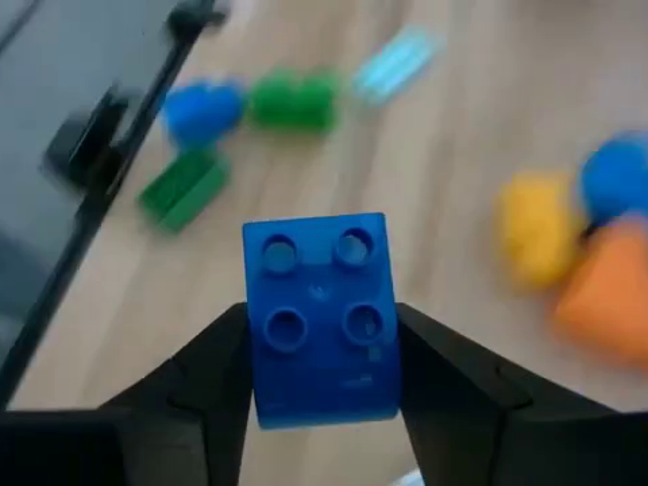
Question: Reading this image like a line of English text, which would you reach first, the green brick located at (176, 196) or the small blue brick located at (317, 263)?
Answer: the green brick

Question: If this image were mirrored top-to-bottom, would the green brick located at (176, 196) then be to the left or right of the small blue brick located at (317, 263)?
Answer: left

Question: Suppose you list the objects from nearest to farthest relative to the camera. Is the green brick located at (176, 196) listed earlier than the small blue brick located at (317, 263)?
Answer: no

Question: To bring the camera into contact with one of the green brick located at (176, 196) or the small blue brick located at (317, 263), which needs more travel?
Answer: the green brick

